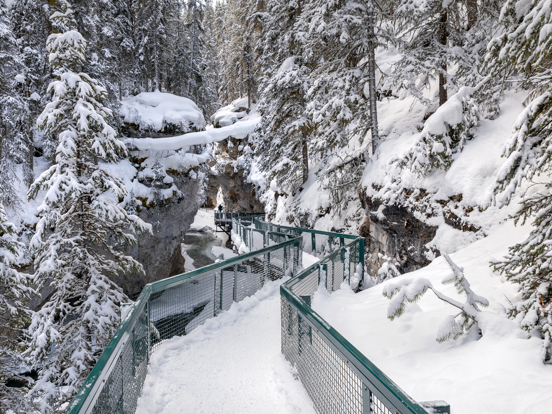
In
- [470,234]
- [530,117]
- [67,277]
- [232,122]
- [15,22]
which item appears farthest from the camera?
[232,122]

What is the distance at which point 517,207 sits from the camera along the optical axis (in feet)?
24.2

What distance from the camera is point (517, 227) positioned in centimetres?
682

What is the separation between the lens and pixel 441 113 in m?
9.50

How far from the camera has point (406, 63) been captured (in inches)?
489

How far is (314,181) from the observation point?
20.4 metres

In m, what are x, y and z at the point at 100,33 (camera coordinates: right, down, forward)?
(-11.94, -11.80, 19.75)

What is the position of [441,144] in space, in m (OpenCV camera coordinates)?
(5.09, -1.93, 9.32)

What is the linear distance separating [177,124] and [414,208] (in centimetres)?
1896

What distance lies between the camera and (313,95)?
16.9 meters

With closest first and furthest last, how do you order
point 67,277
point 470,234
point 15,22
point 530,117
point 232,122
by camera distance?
point 530,117
point 67,277
point 470,234
point 15,22
point 232,122

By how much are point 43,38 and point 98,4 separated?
20.1ft

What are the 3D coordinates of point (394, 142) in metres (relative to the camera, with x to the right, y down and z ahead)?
(5.25, -2.88, 13.40)

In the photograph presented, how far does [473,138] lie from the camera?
33.3 feet

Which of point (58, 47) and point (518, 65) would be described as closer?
point (518, 65)

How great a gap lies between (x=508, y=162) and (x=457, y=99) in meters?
6.83

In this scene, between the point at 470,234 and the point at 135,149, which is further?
the point at 135,149

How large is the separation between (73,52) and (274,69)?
60.8 feet

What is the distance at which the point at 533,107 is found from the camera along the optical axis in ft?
11.8

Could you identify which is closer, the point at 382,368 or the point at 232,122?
the point at 382,368

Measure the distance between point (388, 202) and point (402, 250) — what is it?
6.20 feet

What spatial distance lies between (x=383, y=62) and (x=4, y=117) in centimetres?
2451

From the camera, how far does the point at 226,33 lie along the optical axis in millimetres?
44725
